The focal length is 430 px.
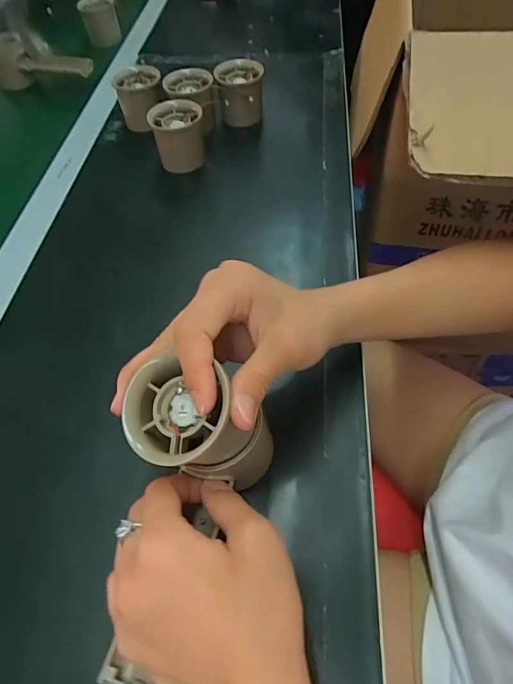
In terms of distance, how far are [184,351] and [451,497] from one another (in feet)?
0.999

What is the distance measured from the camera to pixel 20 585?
0.268 meters

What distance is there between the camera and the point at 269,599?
178 millimetres

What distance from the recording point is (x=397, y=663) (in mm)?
371

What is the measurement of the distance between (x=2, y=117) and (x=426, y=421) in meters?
1.651

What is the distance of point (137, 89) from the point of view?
1.637ft

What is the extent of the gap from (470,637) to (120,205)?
0.484 metres

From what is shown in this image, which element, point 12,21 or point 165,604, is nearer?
point 165,604

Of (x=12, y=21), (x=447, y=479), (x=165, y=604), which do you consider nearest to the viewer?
(x=165, y=604)

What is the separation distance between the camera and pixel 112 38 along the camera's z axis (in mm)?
697

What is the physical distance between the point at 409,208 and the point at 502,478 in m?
0.295

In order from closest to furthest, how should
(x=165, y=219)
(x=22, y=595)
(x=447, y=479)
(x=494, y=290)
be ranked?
1. (x=22, y=595)
2. (x=494, y=290)
3. (x=447, y=479)
4. (x=165, y=219)

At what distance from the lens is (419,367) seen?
49.4 cm

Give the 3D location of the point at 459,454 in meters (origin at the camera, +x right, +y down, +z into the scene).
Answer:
(0.199, 0.111, 0.422)

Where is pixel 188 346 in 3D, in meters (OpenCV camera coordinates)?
(-0.032, 0.002, 0.199)

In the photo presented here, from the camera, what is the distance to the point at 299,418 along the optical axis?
1.027 ft

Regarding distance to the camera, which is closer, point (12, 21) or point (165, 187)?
point (165, 187)

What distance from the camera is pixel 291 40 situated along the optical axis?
0.715 meters

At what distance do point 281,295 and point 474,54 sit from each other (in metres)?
0.317

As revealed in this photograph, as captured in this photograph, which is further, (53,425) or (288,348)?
(53,425)

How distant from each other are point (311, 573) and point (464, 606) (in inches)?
5.87

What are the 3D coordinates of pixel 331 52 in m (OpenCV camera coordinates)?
(0.107, -0.416, 0.617)

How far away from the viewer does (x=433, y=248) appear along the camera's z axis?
522 millimetres
